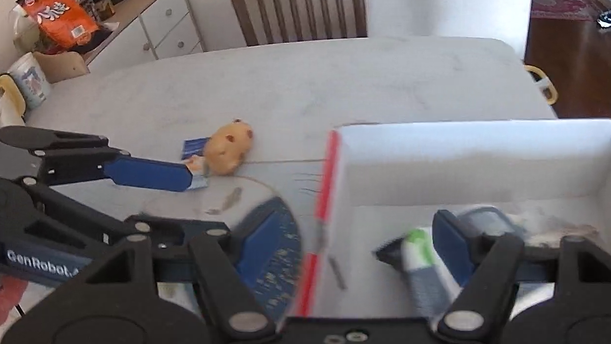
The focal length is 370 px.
**Express, in the camera's frame, the shift needed to bring the tan plush hamster at (228, 148) to the location of the box at (588, 171): left/right, up/down, forward/back.**
right 37.2 cm; down 1.9 cm; back 9.8 cm

**At a 10 cm opening, is the tan plush hamster at (228, 148) too wide for the gripper fingers?**
no

